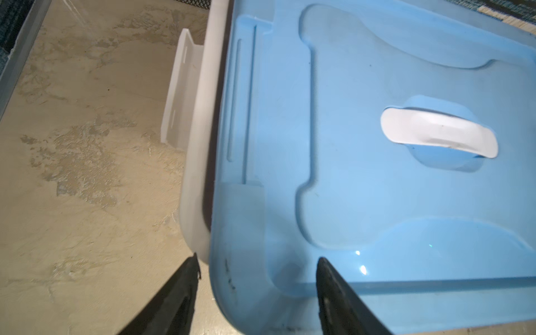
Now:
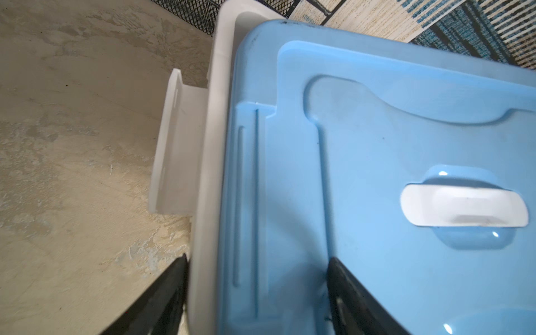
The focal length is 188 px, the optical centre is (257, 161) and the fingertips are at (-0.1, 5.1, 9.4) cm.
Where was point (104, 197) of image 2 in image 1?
[148, 174]
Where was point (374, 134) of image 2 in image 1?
[363, 62]
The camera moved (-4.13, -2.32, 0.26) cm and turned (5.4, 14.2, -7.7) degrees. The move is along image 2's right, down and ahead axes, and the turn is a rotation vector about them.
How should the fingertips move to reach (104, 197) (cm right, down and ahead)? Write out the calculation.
Match in image 1: (148, 174)
Lens distortion: small
With the camera's turn undone = (148, 174) rotated by (-5.4, -14.2, 7.7) degrees = (70, 175)
Parallax in x = 70 - 104 = -34 px
Pixels from centre = 70 - 257 = -187 px
Depth = (focal length * move right - pixels from centre * move ahead) / parallax = (188 * (-4.13) - (-187) * 0.26) / (-34) = (-776.44 - (-48.62)) / (-34) = -727.82 / (-34) = 21.4 cm
Right of the camera ≈ -17.4 cm
Down from the camera ≈ 3.8 cm
Offset = (right, down, depth) - fingertips = (-17.4, 3.8, 21.4) - (-0.1, 5.1, 9.4) = (-17.3, -1.3, 12.0) cm
Would closing now pinch that exact spot? no
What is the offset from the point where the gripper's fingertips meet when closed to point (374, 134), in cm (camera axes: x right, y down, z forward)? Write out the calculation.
Match in image 1: (363, 62)
Lens distortion: small
With the camera's turn undone = (363, 62) rotated by (-5.4, -14.2, 7.7) degrees = (315, 102)
Parallax in x = 315 - 374 = -59 px
Pixels from centre = 315 - 257 = 58 px
Depth = (focal length * move right - pixels from centre * move ahead) / parallax = (188 * (-4.13) - 58 * 0.26) / (-59) = (-776.44 - 15.08) / (-59) = -791.52 / (-59) = 13.4 cm
Right of the camera = (x - centre x) * depth / focal length = (374 - 257) * 13.4 / 188 = 8.3 cm
Down from the camera = (y - centre y) * depth / focal length = (134 - 161) * 13.4 / 188 = -1.9 cm
Offset = (right, down, depth) - fingertips = (8.3, -1.9, 13.4) - (-0.1, 5.1, 9.4) = (8.4, -7.0, 4.0) cm
Would closing now pinch that exact spot? no
